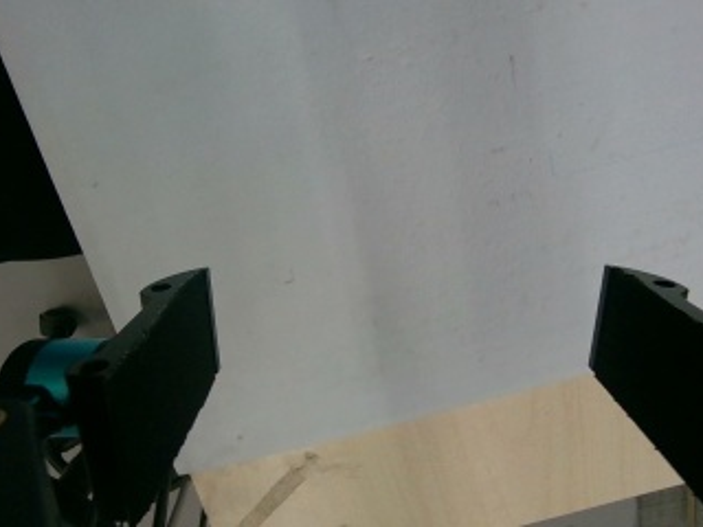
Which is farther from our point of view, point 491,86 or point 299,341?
point 299,341

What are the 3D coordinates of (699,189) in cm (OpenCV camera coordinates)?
(19.0, -4.0, 25.7)

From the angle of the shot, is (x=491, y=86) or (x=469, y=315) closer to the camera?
(x=491, y=86)

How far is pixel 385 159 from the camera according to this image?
0.800 ft

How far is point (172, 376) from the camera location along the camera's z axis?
8.3cm

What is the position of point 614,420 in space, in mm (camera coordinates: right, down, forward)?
(176, 105, 318)

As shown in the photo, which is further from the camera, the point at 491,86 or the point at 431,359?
the point at 431,359

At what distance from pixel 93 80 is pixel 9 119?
0.119m

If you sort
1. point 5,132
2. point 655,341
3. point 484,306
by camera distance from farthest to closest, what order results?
point 5,132 → point 484,306 → point 655,341

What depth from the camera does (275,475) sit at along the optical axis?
309 millimetres

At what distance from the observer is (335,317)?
0.263 meters

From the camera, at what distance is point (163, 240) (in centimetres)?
24.7

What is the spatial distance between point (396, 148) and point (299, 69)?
2.39 inches

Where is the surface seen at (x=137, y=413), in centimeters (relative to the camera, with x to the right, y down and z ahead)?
(-3.2, 2.2, 7.1)

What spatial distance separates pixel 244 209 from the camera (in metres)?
0.246

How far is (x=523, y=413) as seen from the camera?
312mm

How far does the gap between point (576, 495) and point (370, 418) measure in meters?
0.173

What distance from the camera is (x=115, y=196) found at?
0.241 meters

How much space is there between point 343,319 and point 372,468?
0.118m

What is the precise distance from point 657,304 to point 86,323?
1.022 m

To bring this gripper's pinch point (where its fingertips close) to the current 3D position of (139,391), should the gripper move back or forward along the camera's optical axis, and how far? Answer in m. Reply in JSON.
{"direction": "back", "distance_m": 0.041}

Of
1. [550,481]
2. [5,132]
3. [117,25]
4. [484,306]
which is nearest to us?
[117,25]

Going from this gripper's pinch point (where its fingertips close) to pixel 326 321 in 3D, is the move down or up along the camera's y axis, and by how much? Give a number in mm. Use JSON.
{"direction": "down", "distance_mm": 26}

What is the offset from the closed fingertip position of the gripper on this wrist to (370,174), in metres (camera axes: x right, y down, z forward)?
(0.000, -0.052, 0.133)

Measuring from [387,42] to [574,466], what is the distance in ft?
0.977

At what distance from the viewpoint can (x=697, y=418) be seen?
0.253 ft

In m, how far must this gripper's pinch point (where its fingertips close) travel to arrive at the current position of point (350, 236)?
0.142
